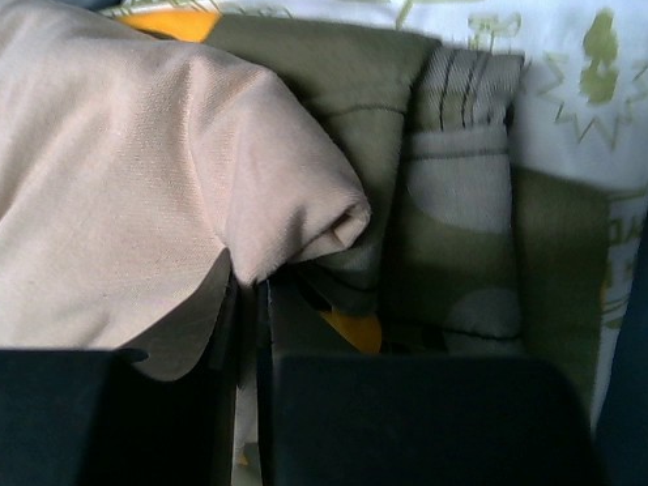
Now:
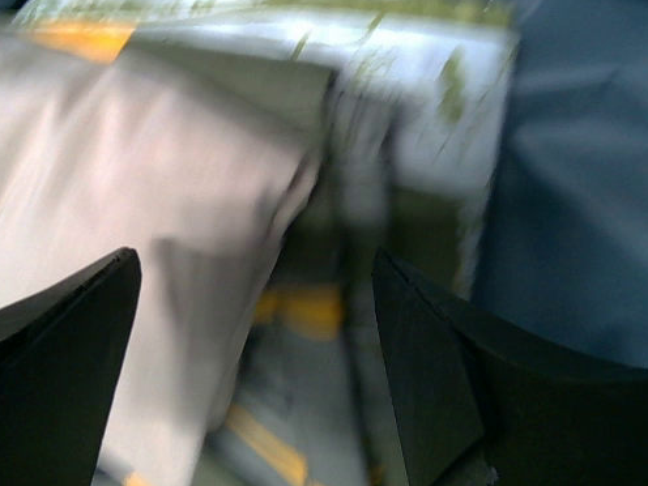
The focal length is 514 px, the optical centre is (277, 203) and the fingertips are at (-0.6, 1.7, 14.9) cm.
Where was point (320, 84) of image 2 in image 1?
[416, 59]
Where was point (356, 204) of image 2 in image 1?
[467, 194]
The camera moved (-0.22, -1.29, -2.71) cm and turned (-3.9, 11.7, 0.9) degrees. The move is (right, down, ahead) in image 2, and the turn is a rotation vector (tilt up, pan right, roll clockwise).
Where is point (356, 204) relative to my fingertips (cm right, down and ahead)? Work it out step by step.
Match in image 1: (467, 194)
Lens distortion: small
Without the rotation = (467, 194) rotated by (3.9, -11.7, -0.9) degrees = (355, 158)
Shift in y = 158 - 204 = -46 px
Pixels from centre = 158 - 203 = -45 px
Depth = (focal length * move down - pixels from centre * move ahead) / shift = (514 * (-1.29) - (-45) * (-2.71)) / (-46) = (-663.06 - 121.95) / (-46) = -785.01 / (-46) = 17.1 cm
Right of the camera = (x - centre x) * depth / focal length = (356 - 277) * 17.1 / 514 = 2.6 cm
Down from the camera = (y - centre y) * depth / focal length = (204 - 203) * 17.1 / 514 = 0.0 cm
From the fingertips = (right, down, depth) - fingertips = (2.6, 0.0, 17.1) - (-0.6, 1.7, 14.9) = (3.2, -1.7, 2.2) cm
Is that point where the fingertips would close? no
